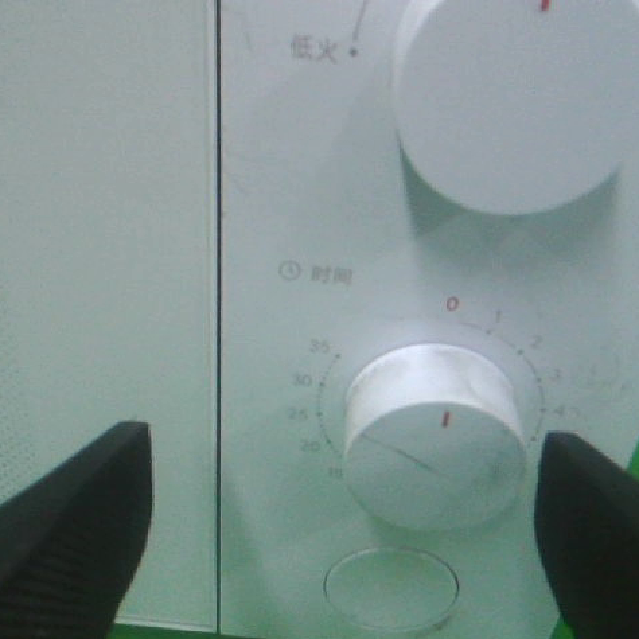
<question>How far do the fingertips need to slide left or right to match up with the larger power knob in cm?</question>
<answer>right 2.4 centimetres</answer>
<question>how far till the fingertips are even with the round button
Give it in cm.</question>
<answer>about 3.7 centimetres</answer>
<question>sideways + vertical offset from gripper axis to the round button
Give it in cm.</question>
<answer>right 1.1 centimetres and down 6.3 centimetres</answer>
